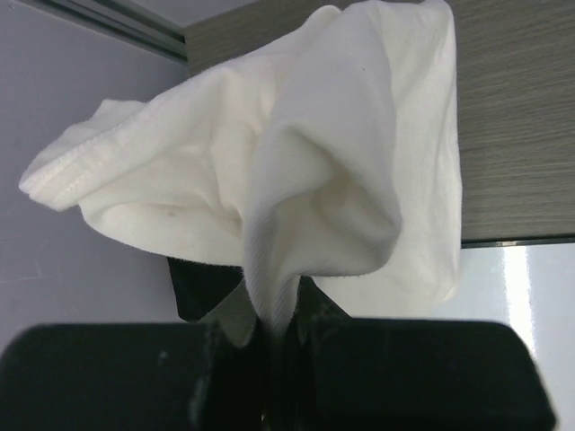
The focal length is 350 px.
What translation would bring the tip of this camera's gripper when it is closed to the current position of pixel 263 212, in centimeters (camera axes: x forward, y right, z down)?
(-5.2, -0.3, -2.0)

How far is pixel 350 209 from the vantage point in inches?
4.57

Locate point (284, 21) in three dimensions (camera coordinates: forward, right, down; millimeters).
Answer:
(367, -4, -206)

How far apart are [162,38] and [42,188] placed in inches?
13.05

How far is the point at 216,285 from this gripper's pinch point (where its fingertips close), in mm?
223

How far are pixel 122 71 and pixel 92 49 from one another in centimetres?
3.6

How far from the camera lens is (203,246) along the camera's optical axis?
0.507 ft

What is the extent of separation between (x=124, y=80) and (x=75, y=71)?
5.6cm

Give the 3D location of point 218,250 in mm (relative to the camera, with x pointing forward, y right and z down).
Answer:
(154, -30, 14)

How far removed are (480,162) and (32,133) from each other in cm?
37.9

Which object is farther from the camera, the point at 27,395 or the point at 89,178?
the point at 89,178

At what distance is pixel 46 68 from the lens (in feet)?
0.97

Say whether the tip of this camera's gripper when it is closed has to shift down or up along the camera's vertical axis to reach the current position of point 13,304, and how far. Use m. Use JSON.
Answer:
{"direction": "down", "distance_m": 0.048}

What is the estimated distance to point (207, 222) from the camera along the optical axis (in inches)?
6.08

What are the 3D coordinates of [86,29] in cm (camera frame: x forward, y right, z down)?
(33.3, -19.3, -18.0)

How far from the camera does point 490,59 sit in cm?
29.7

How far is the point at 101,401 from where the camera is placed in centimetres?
2.9

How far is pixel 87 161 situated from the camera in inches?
5.49

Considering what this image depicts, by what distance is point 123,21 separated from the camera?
35.5cm

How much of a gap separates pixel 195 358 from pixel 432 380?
0.02 metres

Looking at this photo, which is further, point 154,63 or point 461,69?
point 154,63

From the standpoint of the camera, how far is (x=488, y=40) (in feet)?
0.97

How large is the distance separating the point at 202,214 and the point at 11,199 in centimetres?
20.6

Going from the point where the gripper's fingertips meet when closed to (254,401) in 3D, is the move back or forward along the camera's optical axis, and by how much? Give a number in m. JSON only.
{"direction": "back", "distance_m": 0.087}

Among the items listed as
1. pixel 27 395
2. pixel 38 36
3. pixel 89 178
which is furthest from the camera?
pixel 38 36

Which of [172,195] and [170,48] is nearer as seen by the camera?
[172,195]

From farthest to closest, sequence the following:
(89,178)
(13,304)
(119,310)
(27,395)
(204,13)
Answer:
1. (204,13)
2. (119,310)
3. (13,304)
4. (89,178)
5. (27,395)
